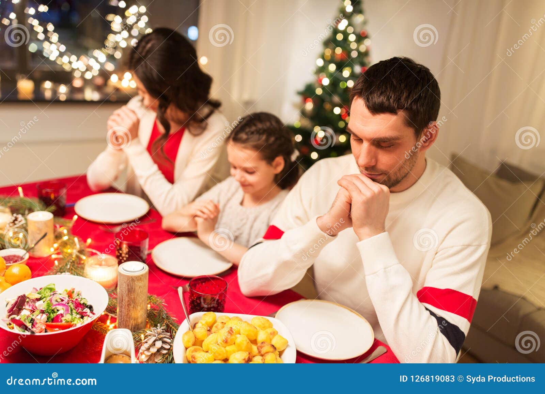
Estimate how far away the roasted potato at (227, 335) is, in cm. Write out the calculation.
Opposite edges: (224, 326), (224, 347)
Real size ≈ 4.9 cm
Size in pixels = 347 - 326 = 21 px
Focal length ≈ 430 px
Depth = focal length * real size / size in pixels = 430 * 4.9 / 21 = 100.3 cm
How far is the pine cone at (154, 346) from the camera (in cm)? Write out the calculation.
Opposite edges: (158, 325), (158, 362)
Real size ≈ 8.7 cm
Size in pixels = 362 - 325 = 37 px
Depth = focal length * real size / size in pixels = 430 * 8.7 / 37 = 101.1 cm
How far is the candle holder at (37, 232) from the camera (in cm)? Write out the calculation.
Opposite edges: (39, 211), (42, 257)
Real size ≈ 15.8 cm
Size in pixels = sqrt((42 - 39)^2 + (257 - 211)^2) = 46 px
Depth = focal length * real size / size in pixels = 430 * 15.8 / 46 = 147.7 cm
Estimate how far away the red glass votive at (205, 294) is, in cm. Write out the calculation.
Opposite edges: (188, 294), (226, 294)
Real size ≈ 10.7 cm
Size in pixels = 226 - 188 = 38 px
Depth = focal length * real size / size in pixels = 430 * 10.7 / 38 = 121.1 cm
